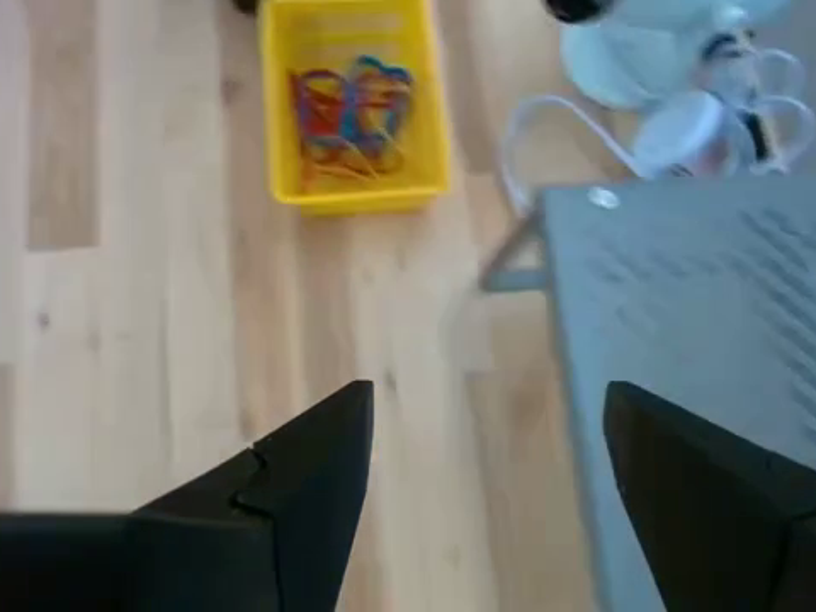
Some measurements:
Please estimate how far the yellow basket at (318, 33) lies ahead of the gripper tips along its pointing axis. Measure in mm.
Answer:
350 mm.
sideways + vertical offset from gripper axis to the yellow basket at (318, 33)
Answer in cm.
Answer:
9.8 cm left and 10.2 cm up.
